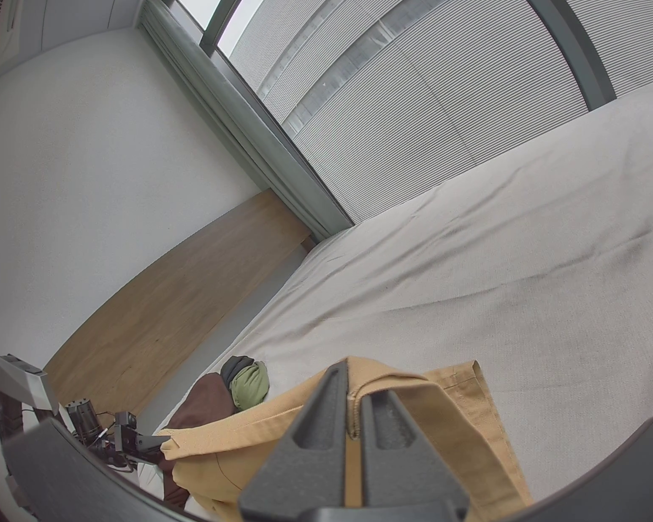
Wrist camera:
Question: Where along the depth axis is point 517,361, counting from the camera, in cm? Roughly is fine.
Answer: 16 centimetres

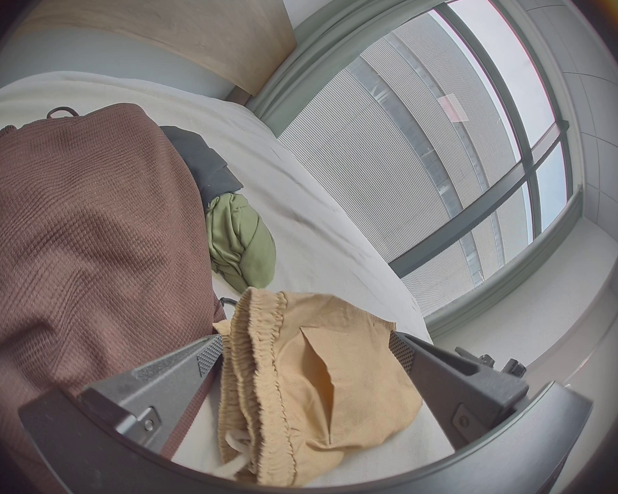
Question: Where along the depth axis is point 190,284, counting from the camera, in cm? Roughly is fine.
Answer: 12 centimetres

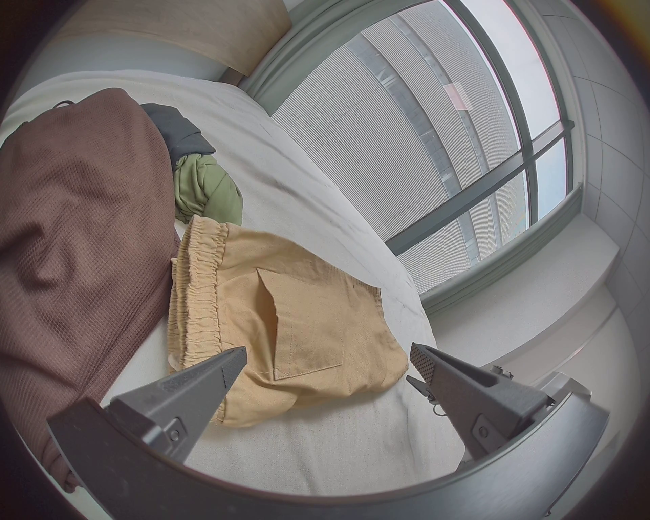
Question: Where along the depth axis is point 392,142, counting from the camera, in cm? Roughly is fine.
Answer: 99 centimetres

